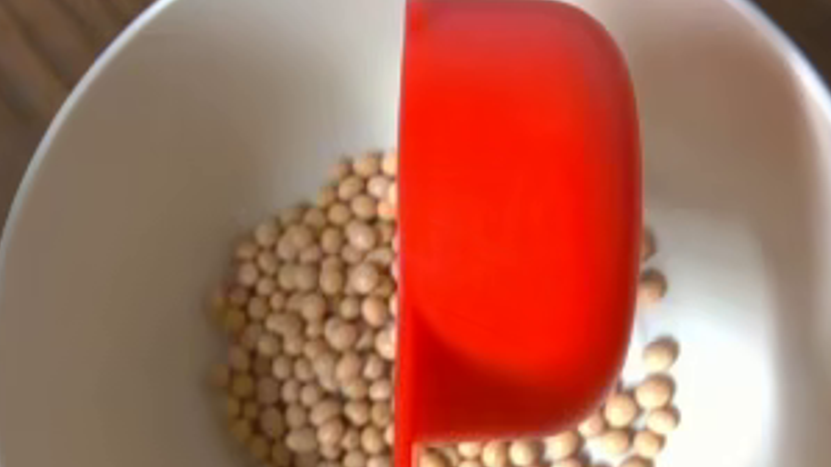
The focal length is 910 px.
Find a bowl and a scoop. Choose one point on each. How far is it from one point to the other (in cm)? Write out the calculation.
Bowl: pixel (243, 84), depth ~ 19.8 cm
Scoop: pixel (521, 132), depth ~ 9.9 cm
Difference in the image plane ~ 5.8 cm
Depth difference = 19.8 - 9.9 = 9.9 cm
Straight-line distance = sqrt(difference in the image plane**2 + depth difference**2) = sqrt(5.8**2 + 9.9**2) = 11.5 cm
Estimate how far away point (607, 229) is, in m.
0.099
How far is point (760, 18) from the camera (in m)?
0.149
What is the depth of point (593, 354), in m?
0.100
